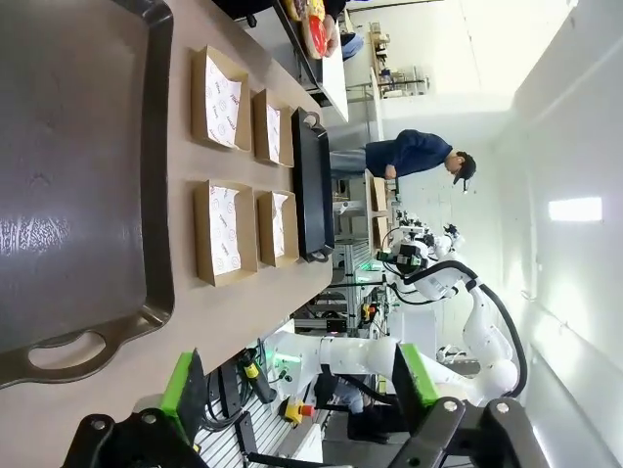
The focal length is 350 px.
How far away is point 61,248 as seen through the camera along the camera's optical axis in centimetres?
25.5

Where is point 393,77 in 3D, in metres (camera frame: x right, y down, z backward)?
(1.063, -2.021, -4.201)

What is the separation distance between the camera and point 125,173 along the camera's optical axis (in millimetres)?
337

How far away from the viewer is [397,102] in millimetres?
4205

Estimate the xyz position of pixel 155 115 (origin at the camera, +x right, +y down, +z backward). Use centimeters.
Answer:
(-17.8, -13.6, -36.0)

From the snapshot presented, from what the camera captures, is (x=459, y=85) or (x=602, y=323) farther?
(x=459, y=85)

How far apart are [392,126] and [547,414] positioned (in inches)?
149.25

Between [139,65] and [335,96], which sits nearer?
[139,65]

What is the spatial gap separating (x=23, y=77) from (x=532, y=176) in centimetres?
421.0

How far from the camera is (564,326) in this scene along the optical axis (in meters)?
2.578

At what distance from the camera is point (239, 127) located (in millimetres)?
591

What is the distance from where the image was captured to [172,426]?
0.085 m

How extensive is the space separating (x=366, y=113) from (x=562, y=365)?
3.475 m

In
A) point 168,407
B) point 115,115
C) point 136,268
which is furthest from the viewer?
point 136,268

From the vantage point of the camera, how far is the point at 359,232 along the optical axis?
2890 mm

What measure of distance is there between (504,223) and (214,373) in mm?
4538

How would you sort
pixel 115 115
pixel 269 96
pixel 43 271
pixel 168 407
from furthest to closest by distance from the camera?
1. pixel 269 96
2. pixel 115 115
3. pixel 43 271
4. pixel 168 407

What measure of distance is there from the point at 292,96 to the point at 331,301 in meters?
2.014

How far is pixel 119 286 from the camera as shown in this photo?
1.058ft

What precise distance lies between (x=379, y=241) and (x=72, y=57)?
2.483 metres

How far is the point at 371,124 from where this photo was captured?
158.44 inches

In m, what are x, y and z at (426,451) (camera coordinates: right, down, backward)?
(0.029, 0.054, -0.073)

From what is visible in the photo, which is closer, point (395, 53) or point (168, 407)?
point (168, 407)
